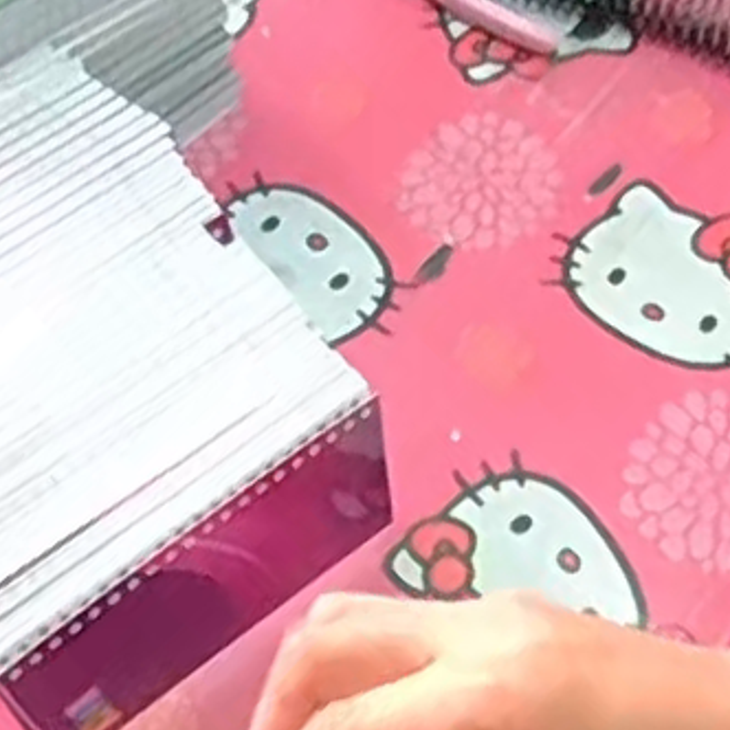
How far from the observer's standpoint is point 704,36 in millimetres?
540

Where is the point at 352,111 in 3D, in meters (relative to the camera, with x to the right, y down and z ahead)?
(-0.005, -0.106, 0.531)

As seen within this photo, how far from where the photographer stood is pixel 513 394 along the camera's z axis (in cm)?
46.1

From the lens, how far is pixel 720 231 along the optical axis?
0.498m

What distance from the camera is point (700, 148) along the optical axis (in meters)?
0.521

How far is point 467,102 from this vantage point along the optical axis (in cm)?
53.4

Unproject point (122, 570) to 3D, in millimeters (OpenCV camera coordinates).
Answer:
(-67, 56, 347)

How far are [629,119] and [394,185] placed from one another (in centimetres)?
10.4

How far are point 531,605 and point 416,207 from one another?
269 mm

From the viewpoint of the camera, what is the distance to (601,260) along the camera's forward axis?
491 mm

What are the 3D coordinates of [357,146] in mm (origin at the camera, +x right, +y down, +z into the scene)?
(-3, -89, 520)

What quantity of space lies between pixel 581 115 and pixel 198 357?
8.90 inches

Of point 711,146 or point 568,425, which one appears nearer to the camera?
point 568,425

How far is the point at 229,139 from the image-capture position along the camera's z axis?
523 millimetres

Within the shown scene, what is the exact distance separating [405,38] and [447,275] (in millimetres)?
128

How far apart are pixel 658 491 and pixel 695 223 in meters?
0.118

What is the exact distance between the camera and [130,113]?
0.429m

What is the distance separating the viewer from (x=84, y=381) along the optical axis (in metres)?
0.379

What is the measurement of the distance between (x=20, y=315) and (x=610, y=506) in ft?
0.681
